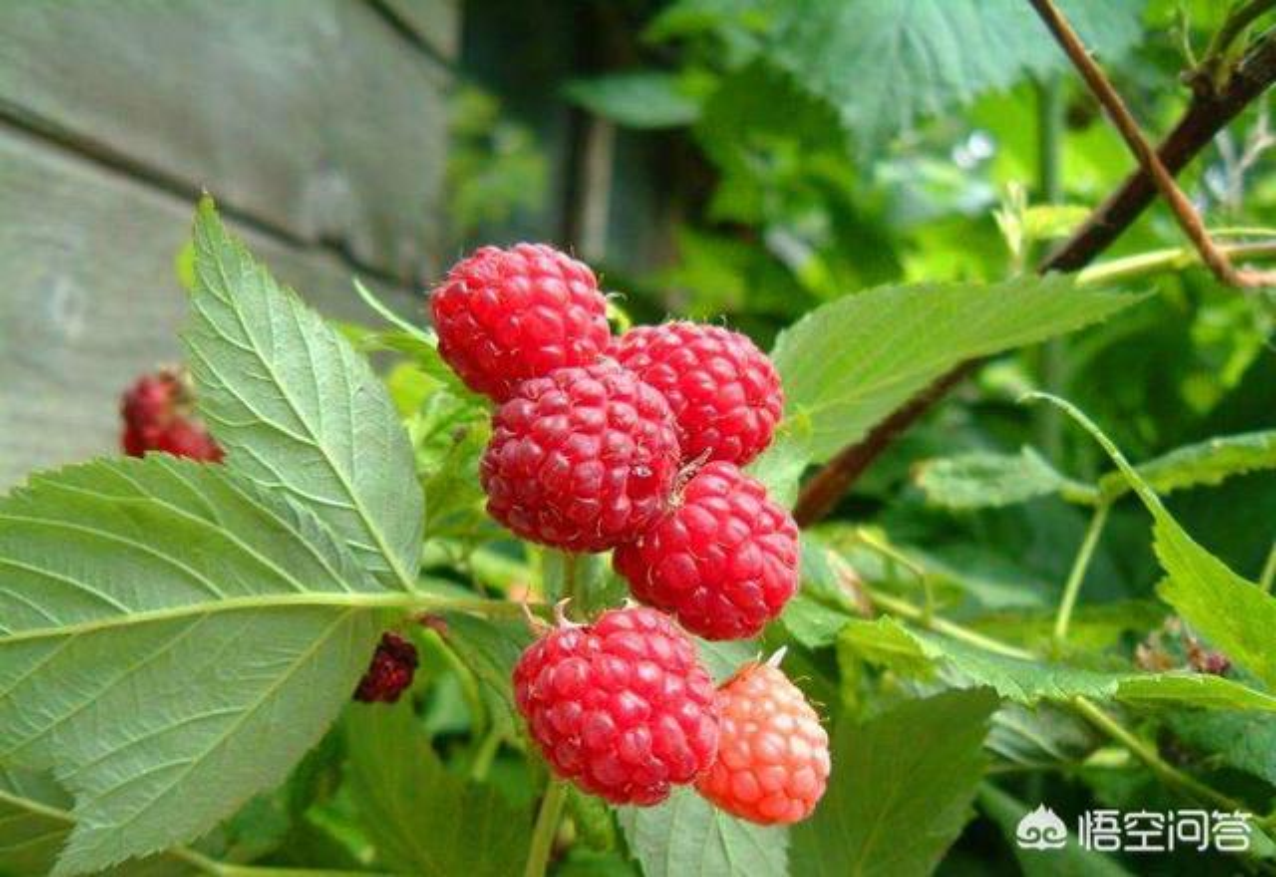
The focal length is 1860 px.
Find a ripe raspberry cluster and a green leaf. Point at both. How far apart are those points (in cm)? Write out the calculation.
Ripe raspberry cluster: pixel (658, 523), depth ~ 18.3 cm
Green leaf: pixel (300, 405), depth ~ 18.9 cm
Offset across the image ~ 3.8 cm
Depth offset = 18.9 - 18.3 = 0.6 cm
Distance = sqrt(offset across the image**2 + depth offset**2) = sqrt(3.8**2 + 0.6**2) = 3.8 cm
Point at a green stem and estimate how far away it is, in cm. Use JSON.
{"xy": [1153, 758], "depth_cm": 22.6}
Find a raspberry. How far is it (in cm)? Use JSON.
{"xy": [621, 704], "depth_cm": 17.1}
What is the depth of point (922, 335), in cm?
21.2
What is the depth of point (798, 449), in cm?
21.2
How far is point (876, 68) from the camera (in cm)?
30.6
